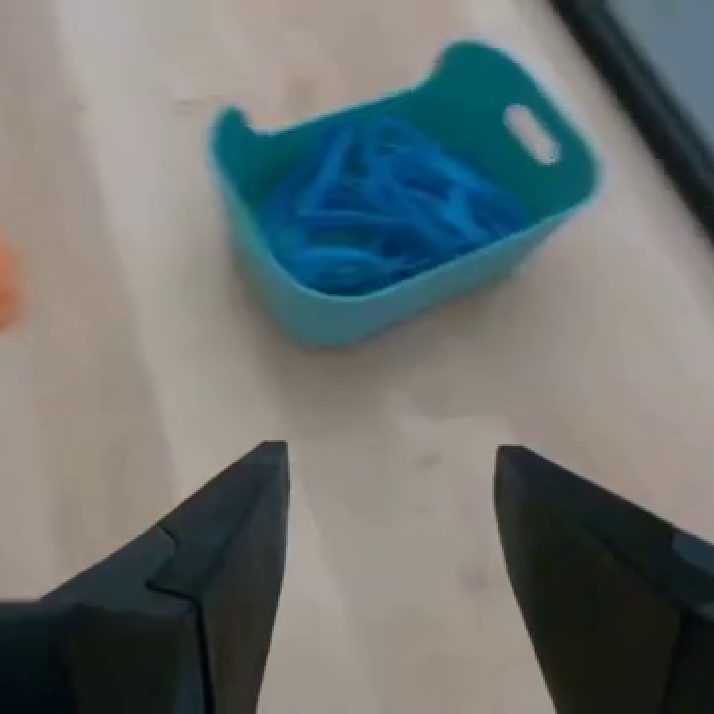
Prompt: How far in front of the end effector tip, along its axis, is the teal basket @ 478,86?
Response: 9.2 in

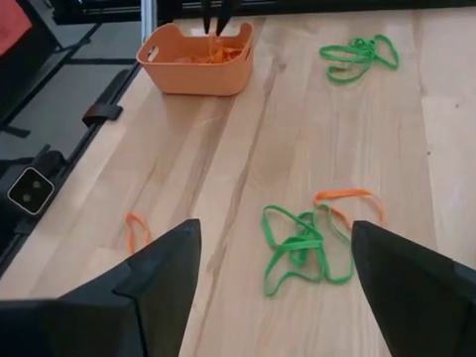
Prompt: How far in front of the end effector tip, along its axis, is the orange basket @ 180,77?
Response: 14.0 in

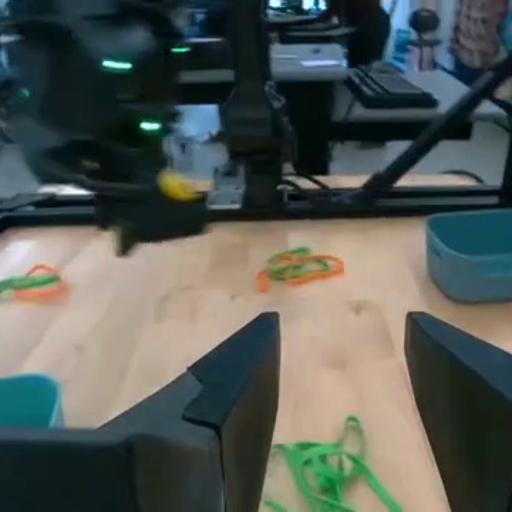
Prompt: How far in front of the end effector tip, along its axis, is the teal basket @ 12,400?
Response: 6.1 in

